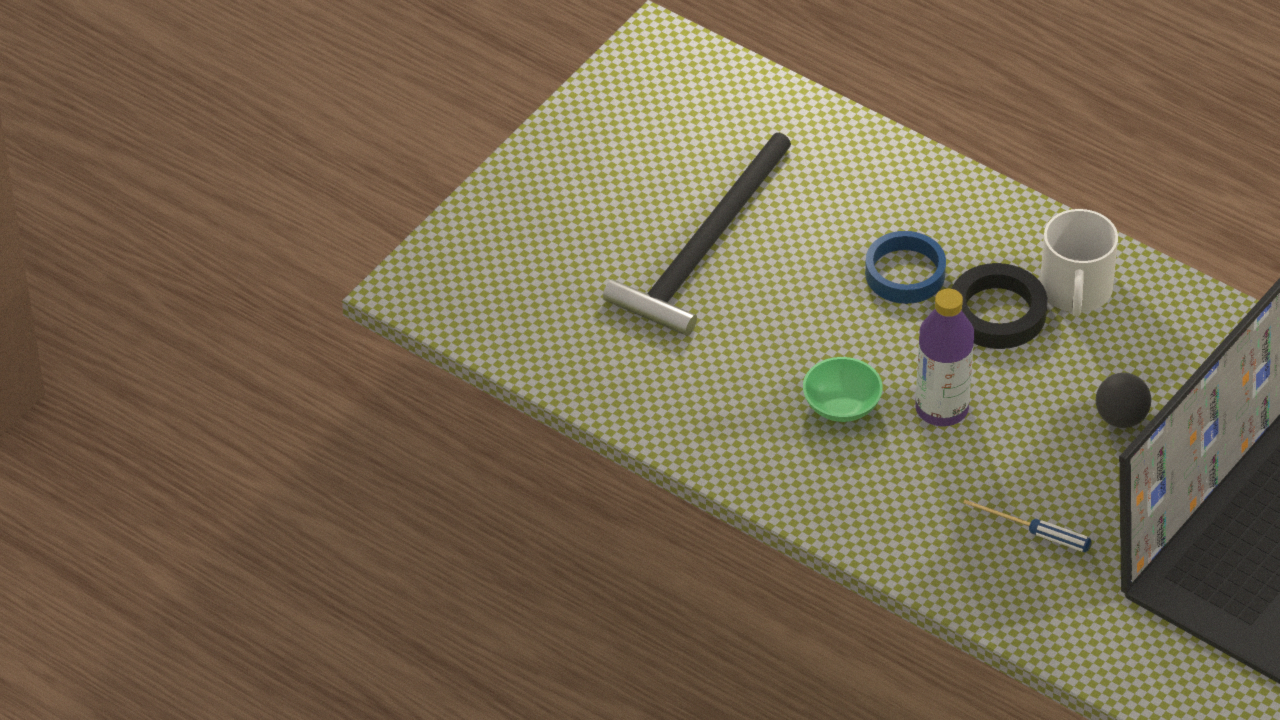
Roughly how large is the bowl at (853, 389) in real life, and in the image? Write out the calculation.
Actual size ≈ 8.9 cm
Edges: (803, 389), (882, 389)
Size in the image = 882 - 803 = 79 px
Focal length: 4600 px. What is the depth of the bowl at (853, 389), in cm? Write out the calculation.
Depth = focal length × actual size / size in the image = 4600 × 8.9 / 79 = 518.2 cm
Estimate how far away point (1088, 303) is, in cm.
528.3
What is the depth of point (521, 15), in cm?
652.3
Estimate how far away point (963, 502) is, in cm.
509.4
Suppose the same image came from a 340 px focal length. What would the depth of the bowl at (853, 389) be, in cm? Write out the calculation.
Depth = focal length × actual size / size in the image = 340 × 8.9 / 79 = 38.3 cm
